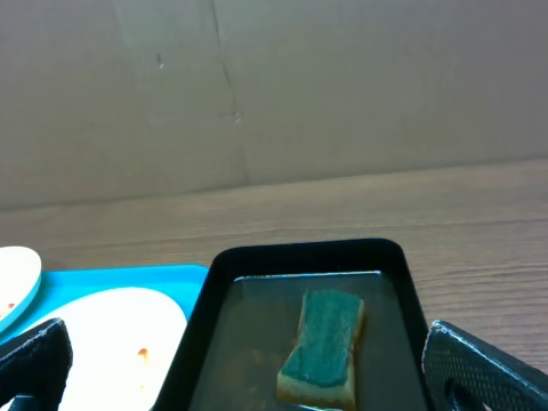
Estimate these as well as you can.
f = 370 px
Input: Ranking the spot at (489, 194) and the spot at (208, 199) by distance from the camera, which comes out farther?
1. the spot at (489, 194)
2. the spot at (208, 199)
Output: 2. the spot at (208, 199)
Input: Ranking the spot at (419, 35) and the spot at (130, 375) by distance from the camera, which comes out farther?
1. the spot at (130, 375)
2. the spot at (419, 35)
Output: 2. the spot at (419, 35)
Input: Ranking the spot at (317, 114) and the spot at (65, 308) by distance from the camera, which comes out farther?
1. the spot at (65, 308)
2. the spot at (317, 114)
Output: 2. the spot at (317, 114)
